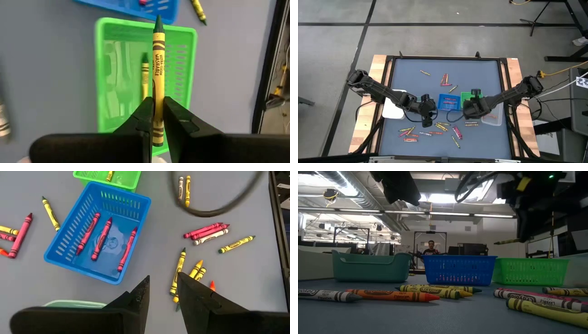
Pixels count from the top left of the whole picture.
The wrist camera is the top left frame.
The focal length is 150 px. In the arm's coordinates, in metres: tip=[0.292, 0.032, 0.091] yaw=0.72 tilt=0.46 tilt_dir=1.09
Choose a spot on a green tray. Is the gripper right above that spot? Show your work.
Green tray: at (177, 59)
Spot straight below the gripper: (121, 81)
Error right in the image ≈ 0.070 m
Error up in the image ≈ 0.029 m
Image right, in the arm's axes = (cos(yaw), sin(yaw)) = (cos(0.72), sin(0.72)) = (0.752, 0.659)
Image up, in the arm's axes = (-sin(yaw), cos(yaw)) = (-0.659, 0.752)
Move = error right * image right + error up * image up = 0.070 * (0.752, 0.659) + 0.029 * (-0.659, 0.752) = (0.034, 0.068) m
Goal = tip + move = (0.292, 0.032) + (0.034, 0.068) = (0.326, 0.100) m
Length of the move = sqrt(0.034^2 + 0.068^2) = 0.076 m
Lined up (within 0.02 m)? 0.076 >= 0.02, so no
